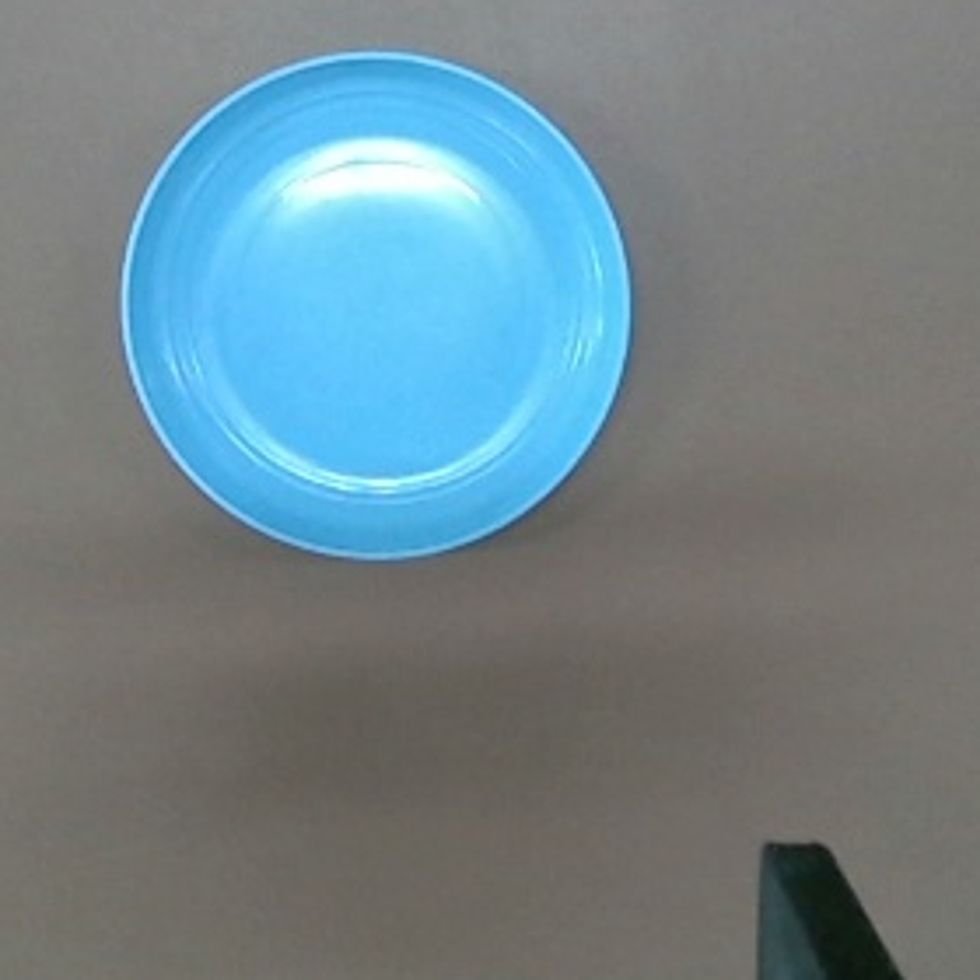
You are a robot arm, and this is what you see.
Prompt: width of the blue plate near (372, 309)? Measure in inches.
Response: 7.8 inches

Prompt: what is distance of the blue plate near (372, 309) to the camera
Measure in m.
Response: 0.547 meters

